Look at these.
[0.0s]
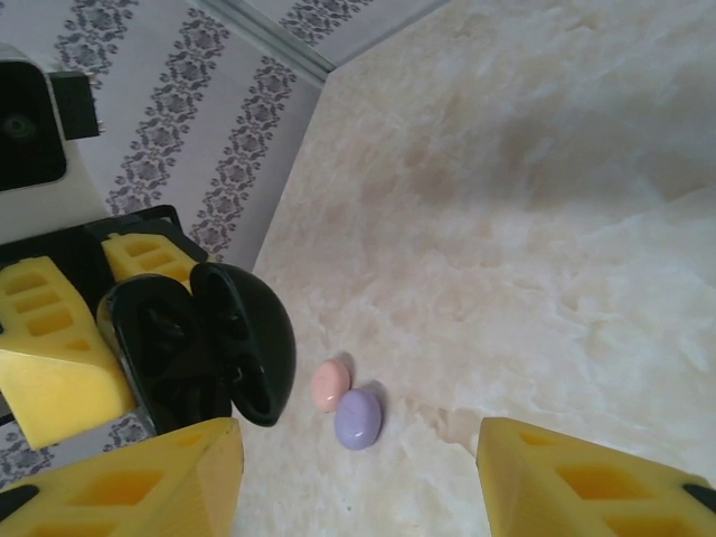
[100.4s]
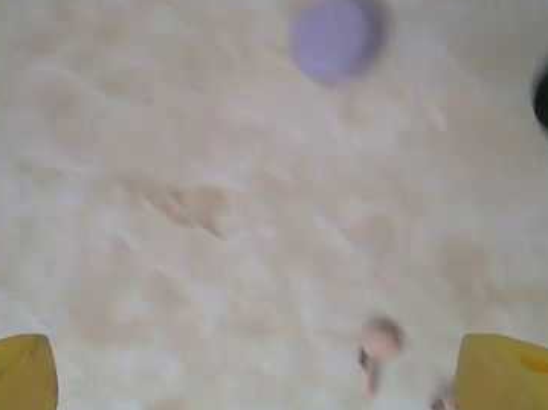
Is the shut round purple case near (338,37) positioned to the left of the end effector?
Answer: no
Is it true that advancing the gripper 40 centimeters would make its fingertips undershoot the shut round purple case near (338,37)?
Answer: no
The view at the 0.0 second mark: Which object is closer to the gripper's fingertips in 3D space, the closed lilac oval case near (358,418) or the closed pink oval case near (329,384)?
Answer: the closed lilac oval case
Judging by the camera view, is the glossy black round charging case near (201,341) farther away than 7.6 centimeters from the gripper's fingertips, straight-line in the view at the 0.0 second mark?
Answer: no
